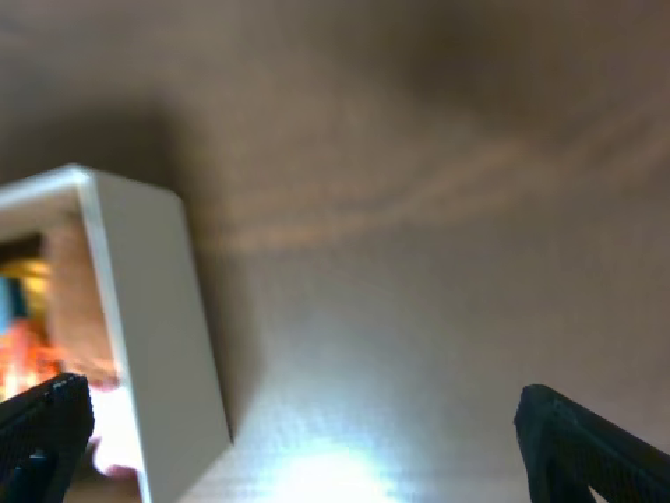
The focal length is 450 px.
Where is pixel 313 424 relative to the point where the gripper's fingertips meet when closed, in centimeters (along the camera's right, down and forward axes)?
(-0.8, 8.3, 21.4)

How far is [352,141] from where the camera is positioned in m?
0.311

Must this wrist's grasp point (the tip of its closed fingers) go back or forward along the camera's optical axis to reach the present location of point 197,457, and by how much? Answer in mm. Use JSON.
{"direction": "forward", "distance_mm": 173}

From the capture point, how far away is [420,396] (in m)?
0.299

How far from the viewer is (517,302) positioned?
11.50 inches

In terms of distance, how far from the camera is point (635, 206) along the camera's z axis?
0.284 metres

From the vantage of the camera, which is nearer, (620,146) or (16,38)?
(620,146)

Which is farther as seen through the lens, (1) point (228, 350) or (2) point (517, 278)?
(1) point (228, 350)

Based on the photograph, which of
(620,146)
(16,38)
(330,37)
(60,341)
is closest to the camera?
(60,341)

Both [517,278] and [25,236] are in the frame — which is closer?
[517,278]

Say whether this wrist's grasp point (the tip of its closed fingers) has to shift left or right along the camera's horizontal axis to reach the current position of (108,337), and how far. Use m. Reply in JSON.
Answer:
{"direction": "left", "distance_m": 0.123}

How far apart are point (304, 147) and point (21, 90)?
24.9 centimetres

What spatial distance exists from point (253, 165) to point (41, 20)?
0.744 ft

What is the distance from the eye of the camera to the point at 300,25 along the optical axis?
0.319m

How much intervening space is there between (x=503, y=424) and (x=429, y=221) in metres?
0.135

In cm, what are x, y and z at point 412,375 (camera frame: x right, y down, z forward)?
(5.0, 8.1, 30.0)

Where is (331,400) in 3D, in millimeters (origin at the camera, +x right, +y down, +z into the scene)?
(-3, 101, 308)

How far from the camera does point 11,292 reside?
0.281 m

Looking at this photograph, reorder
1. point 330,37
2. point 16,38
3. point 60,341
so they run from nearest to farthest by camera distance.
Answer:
point 60,341 → point 330,37 → point 16,38

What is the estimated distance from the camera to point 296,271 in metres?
0.314

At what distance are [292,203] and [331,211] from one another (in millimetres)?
28

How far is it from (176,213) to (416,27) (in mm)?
208

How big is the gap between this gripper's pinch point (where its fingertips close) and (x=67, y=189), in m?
0.208

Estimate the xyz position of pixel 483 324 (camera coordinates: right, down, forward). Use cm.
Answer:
(9.4, 4.6, 29.5)

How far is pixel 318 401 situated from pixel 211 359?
0.267ft

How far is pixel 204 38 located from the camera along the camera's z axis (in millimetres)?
330

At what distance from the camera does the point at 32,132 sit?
35.0 cm
